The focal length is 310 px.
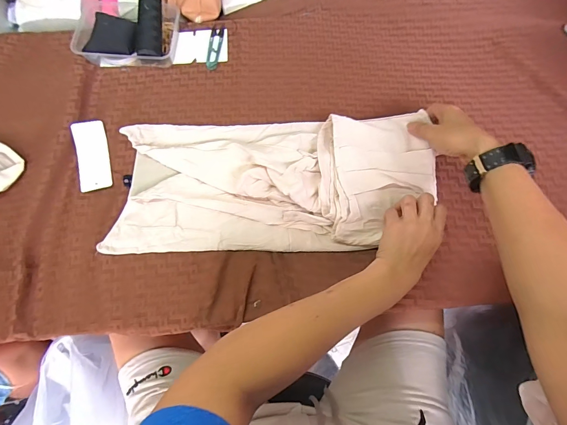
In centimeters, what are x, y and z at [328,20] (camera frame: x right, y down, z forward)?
(8.7, -37.0, 58.7)

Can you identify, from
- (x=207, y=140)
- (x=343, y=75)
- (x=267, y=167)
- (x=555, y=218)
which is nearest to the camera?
(x=555, y=218)

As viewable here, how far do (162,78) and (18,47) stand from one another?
10.86 inches

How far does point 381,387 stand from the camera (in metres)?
0.47

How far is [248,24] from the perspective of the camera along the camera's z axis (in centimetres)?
57.9

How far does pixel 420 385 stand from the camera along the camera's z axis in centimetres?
46.5

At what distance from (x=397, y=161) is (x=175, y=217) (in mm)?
345

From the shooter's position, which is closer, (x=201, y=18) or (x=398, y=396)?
(x=398, y=396)

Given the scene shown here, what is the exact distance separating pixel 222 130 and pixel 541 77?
1.845 feet

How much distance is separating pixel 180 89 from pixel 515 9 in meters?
0.63

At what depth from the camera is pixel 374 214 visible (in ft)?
1.47

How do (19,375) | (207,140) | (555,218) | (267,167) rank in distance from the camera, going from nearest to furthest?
(555,218)
(267,167)
(207,140)
(19,375)

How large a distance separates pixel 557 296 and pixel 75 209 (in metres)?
0.60

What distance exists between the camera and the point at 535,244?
299 mm

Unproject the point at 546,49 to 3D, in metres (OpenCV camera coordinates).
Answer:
(0.463, -0.287, 0.537)

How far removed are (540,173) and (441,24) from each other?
32.0 centimetres

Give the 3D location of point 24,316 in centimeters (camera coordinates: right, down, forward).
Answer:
(-34.8, 14.0, 41.1)

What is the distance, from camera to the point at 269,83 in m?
0.55

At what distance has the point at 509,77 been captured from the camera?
0.55 meters

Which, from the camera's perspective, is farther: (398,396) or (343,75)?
(343,75)

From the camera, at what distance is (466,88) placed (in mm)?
539

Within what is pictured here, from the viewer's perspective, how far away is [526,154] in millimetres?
354

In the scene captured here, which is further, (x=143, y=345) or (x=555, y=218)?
(x=143, y=345)
